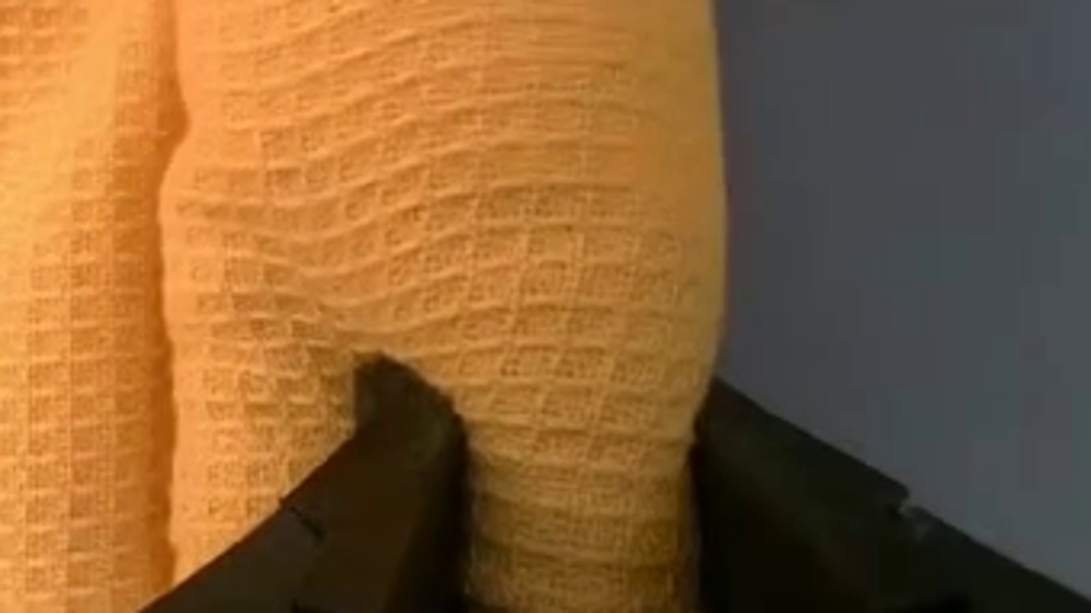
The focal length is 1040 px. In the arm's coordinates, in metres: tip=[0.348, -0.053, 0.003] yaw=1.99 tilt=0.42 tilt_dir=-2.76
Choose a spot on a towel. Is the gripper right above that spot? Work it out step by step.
Towel: at (428, 123)
Where the gripper would land: (561, 442)
Gap right in the picture ≈ -0.013 m
Gap up in the picture ≈ 0.030 m
Picture right, in the arm's axes = (cos(yaw), sin(yaw)) = (cos(1.99), sin(1.99)) = (-0.407, 0.913)
Picture up, in the arm's axes = (-sin(yaw), cos(yaw)) = (-0.913, -0.407)
Move = gap right * picture right + gap up * picture up = -0.013 * (-0.407, 0.913) + 0.030 * (-0.913, -0.407) = (-0.022, -0.024) m
New position = tip + move = (0.348, -0.053) + (-0.022, -0.024) = (0.326, -0.077) m
Length of the move = sqrt((-0.022)^2 + (-0.024)^2) = 0.033 m
Lined up (within 0.02 m)? 0.033 >= 0.02, so no
